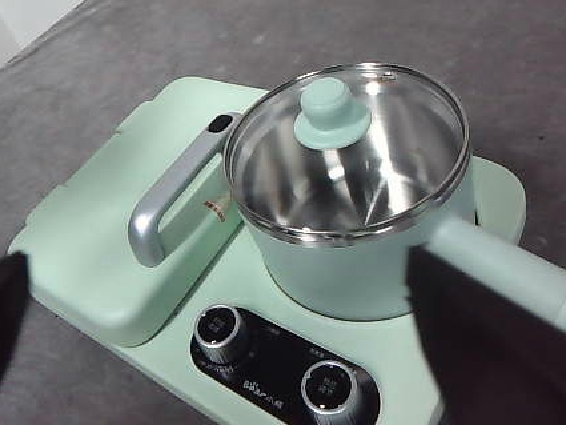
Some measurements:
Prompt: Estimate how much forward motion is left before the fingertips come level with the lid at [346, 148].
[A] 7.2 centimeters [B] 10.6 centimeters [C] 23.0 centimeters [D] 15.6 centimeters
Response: C

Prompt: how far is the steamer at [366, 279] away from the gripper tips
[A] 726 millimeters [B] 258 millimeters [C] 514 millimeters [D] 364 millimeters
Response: B

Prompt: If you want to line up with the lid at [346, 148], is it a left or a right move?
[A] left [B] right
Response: B

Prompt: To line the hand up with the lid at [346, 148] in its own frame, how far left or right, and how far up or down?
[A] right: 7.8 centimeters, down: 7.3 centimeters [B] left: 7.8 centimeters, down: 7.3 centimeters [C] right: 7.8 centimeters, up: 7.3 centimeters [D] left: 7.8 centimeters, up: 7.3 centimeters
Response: A

